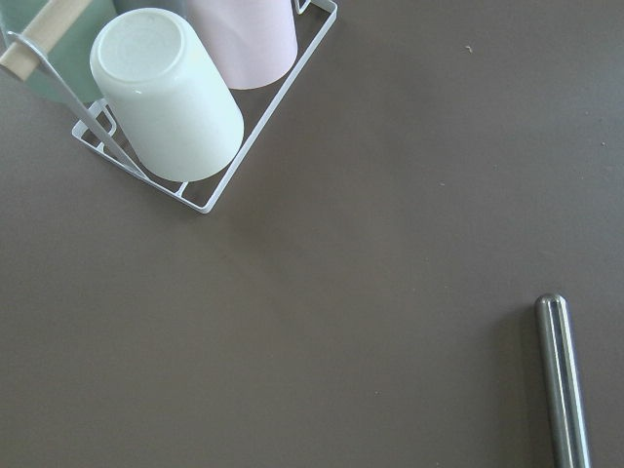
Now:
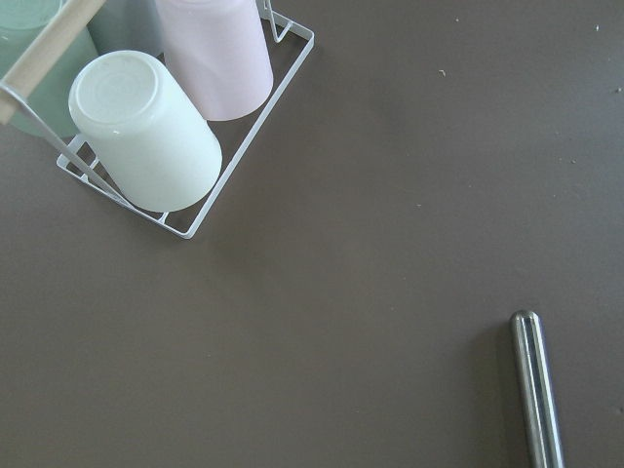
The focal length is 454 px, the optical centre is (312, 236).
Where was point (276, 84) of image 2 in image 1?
[299, 54]
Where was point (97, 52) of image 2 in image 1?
[117, 13]
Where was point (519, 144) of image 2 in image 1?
[547, 124]
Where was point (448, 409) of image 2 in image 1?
[469, 393]
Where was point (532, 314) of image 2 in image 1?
[559, 297]
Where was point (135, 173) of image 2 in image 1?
[156, 137]
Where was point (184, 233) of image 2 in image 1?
[202, 207]
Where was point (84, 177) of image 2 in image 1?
[100, 147]
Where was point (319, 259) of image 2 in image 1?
[339, 238]
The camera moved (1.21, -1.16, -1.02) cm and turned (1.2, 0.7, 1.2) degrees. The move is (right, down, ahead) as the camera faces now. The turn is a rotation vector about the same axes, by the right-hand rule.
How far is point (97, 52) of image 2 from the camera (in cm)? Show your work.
Match in image 1: (117, 13)
Lens distortion: small
With the camera's turn undone = (117, 13) rotated by (-1.2, -0.7, -1.2) degrees = (108, 28)
Shift in y = 28 − 52 = -24 px
Pixels from centre = 28 − 236 = -208 px
Depth = (focal length × move down − pixels from centre × move ahead) / shift = (454 × (-1.16) − (-208) × (-1.02)) / (-24) = (-526.64 − 212.16) / (-24) = -738.8 / (-24) = 30.8 cm
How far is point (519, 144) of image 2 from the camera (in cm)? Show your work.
Match in image 1: (547, 124)
Lens distortion: small
With the camera's turn undone = (547, 124) rotated by (-1.2, -0.7, -1.2) degrees = (537, 130)
Shift in x = 537 − 519 = 18 px
Pixels from centre = 537 − 312 = 225 px
Depth = (focal length × move right − pixels from centre × move ahead) / shift = (454 × 1.21 − 225 × (-1.02)) / 18 = (549.34 − (-229.5)) / 18 = 778.84 / 18 = 43.3 cm
